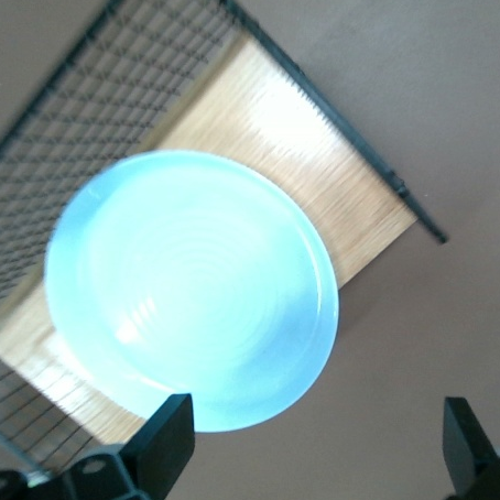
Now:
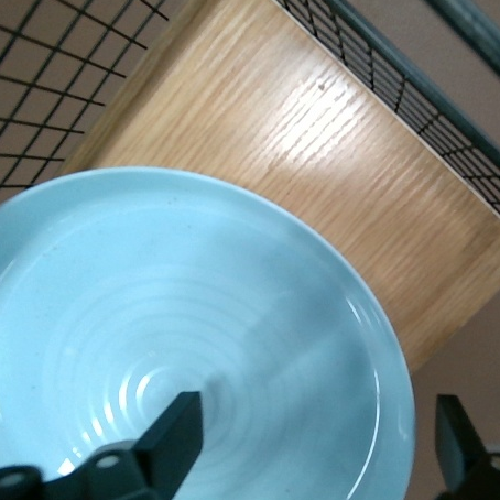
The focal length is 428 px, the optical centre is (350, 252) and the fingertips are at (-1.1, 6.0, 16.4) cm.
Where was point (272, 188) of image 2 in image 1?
[265, 167]
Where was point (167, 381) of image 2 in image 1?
[195, 279]
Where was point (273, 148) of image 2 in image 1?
[267, 142]
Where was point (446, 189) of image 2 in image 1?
[366, 176]
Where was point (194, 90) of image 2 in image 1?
[221, 105]
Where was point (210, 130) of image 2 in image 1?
[230, 129]
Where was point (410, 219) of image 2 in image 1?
[344, 192]
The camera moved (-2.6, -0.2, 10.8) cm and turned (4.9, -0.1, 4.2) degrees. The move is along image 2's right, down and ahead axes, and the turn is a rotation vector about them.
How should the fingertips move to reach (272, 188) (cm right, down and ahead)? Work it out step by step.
In image 1: (265, 167)
Lens distortion: small
With the camera's turn undone = (265, 167) rotated by (-4.9, 0.1, -4.2) degrees = (262, 211)
Disparity in y = 211 - 188 = 23 px
Pixels from centre = 211 - 252 = -41 px
Depth = (focal length * move down - pixels from centre * move ahead) / disparity = (428 * (-0.2) - (-41) * 10.8) / 23 = (-85.6 - (-442.8)) / 23 = 357.2 / 23 = 15.5 cm
Right of the camera = (x - centre x) * depth / focal length = (272 - 350) * 15.5 / 428 = -2.8 cm
Down from the camera = (y - centre y) * depth / focal length = (188 - 252) * 15.5 / 428 = -2.3 cm
From the fingertips = (right, down, depth) - fingertips = (-2.8, -2.3, 15.5) - (-1.1, 6.0, 16.4) = (-1.7, -8.3, -0.9) cm
Would the fingertips close on that exact spot? no
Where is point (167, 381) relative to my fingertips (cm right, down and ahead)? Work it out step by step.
In image 1: (195, 279)
Lens distortion: small
With the camera's turn undone = (195, 279) rotated by (-4.9, 0.1, -4.2) degrees = (198, 327)
Disparity in y = 327 - 381 = -54 px
Pixels from centre = 327 - 252 = 75 px
Depth = (focal length * move down - pixels from centre * move ahead) / disparity = (428 * (-0.2) - 75 * 10.8) / (-54) = (-85.6 - 810) / (-54) = -895.6 / (-54) = 16.6 cm
Right of the camera = (x - centre x) * depth / focal length = (167 - 350) * 16.6 / 428 = -7.1 cm
Down from the camera = (y - centre y) * depth / focal length = (381 - 252) * 16.6 / 428 = 5.0 cm
From the fingertips = (right, down, depth) - fingertips = (-7.1, 5.0, 16.6) - (-1.1, 6.0, 16.4) = (-6.0, -1.0, 0.2) cm
Would the fingertips close on that exact spot? no
